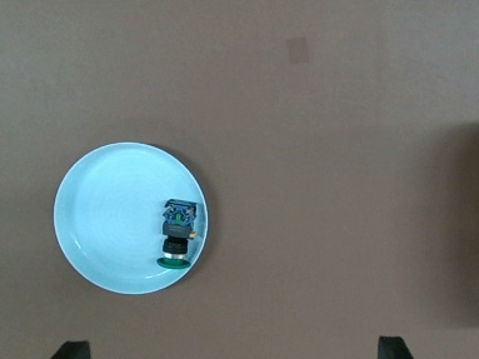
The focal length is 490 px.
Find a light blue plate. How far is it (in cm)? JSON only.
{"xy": [111, 195], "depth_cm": 58.8}
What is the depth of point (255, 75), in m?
0.572
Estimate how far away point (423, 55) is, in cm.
56.6
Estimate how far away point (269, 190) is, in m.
0.587
